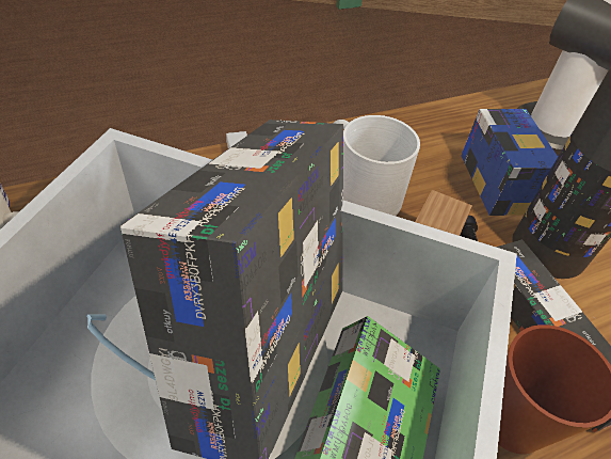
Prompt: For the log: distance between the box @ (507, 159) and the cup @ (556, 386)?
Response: About 262 millimeters

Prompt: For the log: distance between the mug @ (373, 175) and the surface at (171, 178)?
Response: About 214 millimeters

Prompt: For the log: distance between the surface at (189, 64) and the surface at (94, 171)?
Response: About 2050 millimeters

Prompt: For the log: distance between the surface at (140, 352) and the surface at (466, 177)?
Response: About 462 millimeters

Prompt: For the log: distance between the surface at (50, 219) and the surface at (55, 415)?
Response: About 167 millimeters

